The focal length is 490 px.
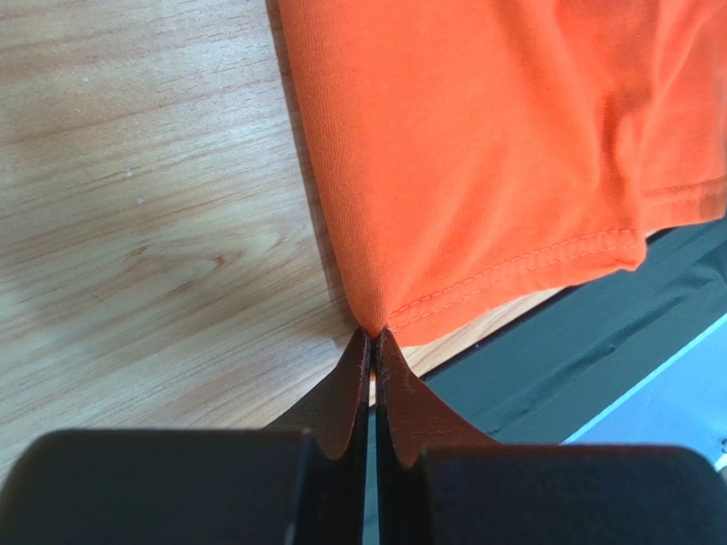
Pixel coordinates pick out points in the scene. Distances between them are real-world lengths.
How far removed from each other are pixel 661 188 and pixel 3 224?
0.217 meters

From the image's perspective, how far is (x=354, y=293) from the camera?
14.1 cm

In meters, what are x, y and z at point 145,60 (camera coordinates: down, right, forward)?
(-0.039, -0.040, 0.091)

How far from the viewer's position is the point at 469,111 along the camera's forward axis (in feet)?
0.444

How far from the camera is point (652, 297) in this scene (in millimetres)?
262

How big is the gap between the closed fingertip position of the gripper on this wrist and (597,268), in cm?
9.9

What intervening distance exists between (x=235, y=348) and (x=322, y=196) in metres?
0.047

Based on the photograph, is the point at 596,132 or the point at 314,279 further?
the point at 596,132

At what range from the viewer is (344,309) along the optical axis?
0.482ft

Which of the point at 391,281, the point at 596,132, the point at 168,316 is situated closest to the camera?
the point at 168,316

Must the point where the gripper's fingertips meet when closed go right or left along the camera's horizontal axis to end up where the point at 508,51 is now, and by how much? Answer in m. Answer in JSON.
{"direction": "right", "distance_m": 0.037}

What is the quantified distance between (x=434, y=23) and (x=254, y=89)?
48 millimetres

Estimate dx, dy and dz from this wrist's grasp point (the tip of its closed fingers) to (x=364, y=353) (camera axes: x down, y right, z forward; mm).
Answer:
(-1, -3, -31)

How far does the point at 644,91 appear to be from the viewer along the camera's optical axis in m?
0.166

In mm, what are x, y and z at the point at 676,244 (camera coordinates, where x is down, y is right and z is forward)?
(-15, 163, 250)

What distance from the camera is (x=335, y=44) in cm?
10.6

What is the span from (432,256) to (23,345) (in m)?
0.104

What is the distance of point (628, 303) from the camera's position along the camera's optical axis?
24.9 cm

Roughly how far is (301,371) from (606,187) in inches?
5.08

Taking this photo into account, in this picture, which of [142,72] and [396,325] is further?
[396,325]

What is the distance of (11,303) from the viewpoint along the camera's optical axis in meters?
0.098

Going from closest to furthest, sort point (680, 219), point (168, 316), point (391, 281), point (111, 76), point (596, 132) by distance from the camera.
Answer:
point (111, 76), point (168, 316), point (391, 281), point (596, 132), point (680, 219)

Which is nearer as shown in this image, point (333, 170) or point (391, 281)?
point (333, 170)

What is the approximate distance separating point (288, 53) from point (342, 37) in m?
0.013

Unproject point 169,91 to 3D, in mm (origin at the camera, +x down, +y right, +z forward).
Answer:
(-35, -37, 95)

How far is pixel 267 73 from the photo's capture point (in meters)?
0.103

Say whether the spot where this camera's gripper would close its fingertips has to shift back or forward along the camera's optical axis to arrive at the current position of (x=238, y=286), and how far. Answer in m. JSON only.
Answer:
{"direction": "back", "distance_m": 0.025}
